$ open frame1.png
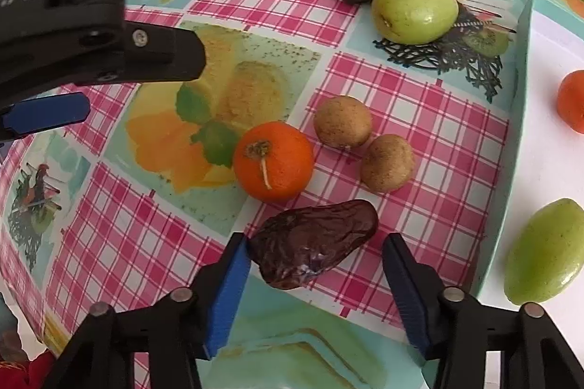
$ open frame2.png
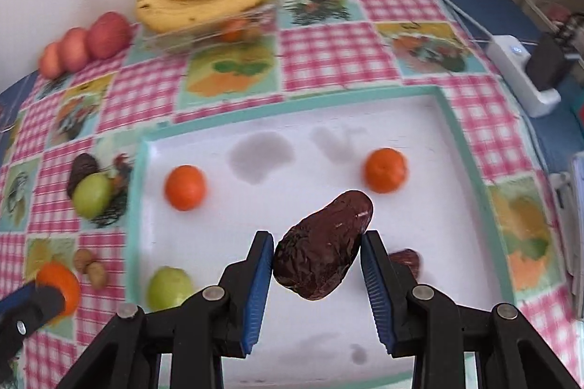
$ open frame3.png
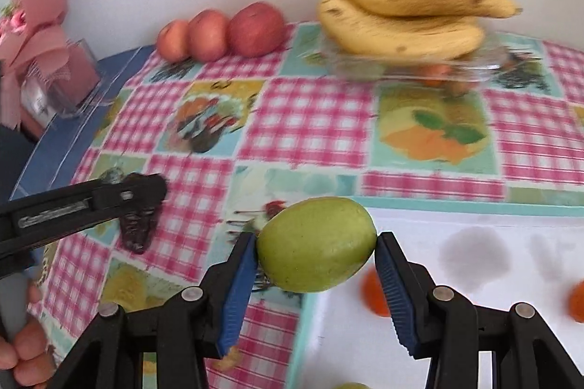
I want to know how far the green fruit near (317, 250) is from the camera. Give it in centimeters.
10.4 cm
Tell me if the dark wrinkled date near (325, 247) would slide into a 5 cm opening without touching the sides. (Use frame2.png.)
yes
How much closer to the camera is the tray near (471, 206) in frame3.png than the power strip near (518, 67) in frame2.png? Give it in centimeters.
8.8 cm
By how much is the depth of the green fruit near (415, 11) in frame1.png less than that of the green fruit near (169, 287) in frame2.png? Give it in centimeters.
5.1 cm
